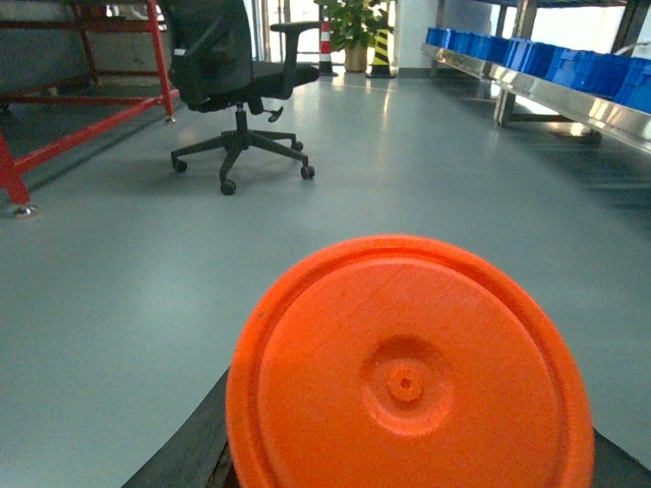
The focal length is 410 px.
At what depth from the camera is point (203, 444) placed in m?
0.07

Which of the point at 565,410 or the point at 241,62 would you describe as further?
the point at 241,62

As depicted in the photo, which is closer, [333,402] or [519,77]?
[333,402]

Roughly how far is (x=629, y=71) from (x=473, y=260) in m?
1.79

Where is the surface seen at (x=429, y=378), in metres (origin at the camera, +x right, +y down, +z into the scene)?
(0.015, 0.020, 0.063)

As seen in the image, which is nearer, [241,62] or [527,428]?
[527,428]

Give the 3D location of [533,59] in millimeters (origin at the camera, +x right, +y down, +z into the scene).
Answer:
(979, -949, 1968)

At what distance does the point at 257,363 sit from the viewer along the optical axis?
0.06 m

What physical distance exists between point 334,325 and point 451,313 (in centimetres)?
1.8

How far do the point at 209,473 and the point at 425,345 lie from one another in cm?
4.0

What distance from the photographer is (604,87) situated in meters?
1.59

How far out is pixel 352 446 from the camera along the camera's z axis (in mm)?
62

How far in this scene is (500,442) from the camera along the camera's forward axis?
6.2cm

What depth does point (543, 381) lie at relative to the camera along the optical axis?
62 mm

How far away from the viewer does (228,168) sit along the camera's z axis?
5.318 feet

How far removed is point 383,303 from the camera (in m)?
0.06

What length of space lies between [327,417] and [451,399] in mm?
19

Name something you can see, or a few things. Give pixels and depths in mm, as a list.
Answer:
- capacitor [407,347]: 64 mm
